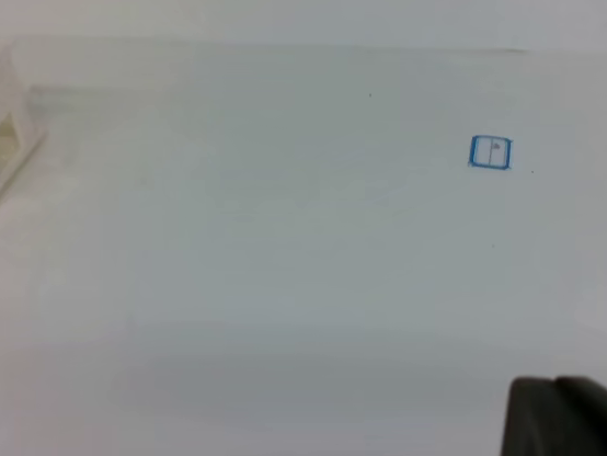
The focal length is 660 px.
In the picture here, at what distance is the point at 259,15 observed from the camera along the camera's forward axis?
53.8 centimetres

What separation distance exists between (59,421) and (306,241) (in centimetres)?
15.4

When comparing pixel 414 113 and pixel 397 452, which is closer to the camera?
pixel 397 452

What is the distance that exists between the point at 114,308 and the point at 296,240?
4.03 inches

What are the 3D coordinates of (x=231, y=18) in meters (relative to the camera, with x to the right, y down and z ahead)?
(-0.057, -0.167, 0.539)

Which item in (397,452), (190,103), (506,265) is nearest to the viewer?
(397,452)

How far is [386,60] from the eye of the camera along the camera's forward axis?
0.526 meters

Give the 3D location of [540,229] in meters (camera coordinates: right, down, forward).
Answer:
(0.131, 0.001, 0.376)

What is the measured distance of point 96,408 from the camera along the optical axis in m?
0.274

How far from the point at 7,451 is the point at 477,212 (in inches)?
10.57

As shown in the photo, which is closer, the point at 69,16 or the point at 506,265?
the point at 506,265

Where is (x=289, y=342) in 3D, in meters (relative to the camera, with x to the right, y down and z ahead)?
(-0.006, 0.053, 0.306)

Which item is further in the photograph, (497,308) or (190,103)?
(190,103)

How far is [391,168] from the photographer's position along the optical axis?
0.417 m

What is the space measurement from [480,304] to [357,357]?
7.2 centimetres

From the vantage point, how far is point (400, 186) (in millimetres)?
402

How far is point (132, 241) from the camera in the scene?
35.4 centimetres

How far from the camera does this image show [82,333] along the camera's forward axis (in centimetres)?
30.5

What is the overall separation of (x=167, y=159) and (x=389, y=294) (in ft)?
0.557

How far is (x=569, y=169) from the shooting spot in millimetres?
422

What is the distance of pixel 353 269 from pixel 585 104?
0.810 feet

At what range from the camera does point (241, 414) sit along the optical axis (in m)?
0.274

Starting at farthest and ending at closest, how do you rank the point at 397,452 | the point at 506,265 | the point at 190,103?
the point at 190,103, the point at 506,265, the point at 397,452
